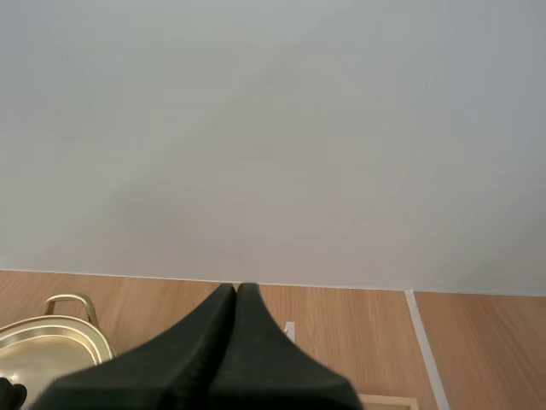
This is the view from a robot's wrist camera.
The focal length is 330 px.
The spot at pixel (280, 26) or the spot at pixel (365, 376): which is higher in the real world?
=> The spot at pixel (280, 26)
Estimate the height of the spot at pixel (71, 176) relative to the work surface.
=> 18.0 cm
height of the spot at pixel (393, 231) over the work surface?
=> 11.0 cm
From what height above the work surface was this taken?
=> 38.4 cm
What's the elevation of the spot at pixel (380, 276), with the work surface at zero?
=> 2.7 cm
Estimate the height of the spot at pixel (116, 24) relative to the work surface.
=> 33.4 cm
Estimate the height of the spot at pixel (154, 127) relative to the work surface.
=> 24.2 cm
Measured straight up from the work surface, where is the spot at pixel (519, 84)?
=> 28.7 cm
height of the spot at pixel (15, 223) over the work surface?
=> 10.0 cm
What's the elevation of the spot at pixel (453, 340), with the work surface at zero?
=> 0.0 cm
